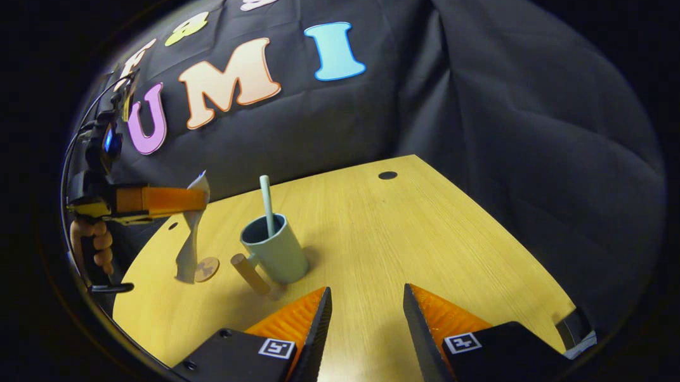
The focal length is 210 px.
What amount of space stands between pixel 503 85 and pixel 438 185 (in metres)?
0.441

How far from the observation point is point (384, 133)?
26.98 inches

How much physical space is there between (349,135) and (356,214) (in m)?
0.371

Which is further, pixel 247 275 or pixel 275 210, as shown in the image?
pixel 275 210

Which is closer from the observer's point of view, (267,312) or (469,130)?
(267,312)

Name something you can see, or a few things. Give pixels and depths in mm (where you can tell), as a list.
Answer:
- grey-green cup [276,249]: 258 mm
- pale toothbrush [266,202]
- tube [189,236]

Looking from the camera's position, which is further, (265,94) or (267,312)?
(265,94)

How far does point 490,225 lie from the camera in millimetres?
285

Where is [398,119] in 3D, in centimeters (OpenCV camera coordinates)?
(20.5, -29.9, 67.3)

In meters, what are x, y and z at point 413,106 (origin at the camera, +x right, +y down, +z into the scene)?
(0.257, -0.356, 0.650)

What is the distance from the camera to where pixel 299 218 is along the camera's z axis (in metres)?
0.458

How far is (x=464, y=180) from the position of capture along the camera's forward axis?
75.2 centimetres

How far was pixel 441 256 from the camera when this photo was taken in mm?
261

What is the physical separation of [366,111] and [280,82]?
31.7 centimetres

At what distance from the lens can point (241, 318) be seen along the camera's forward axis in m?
0.223

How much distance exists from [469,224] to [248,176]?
0.702 meters

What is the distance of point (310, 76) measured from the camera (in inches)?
22.26

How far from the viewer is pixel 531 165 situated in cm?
38.3
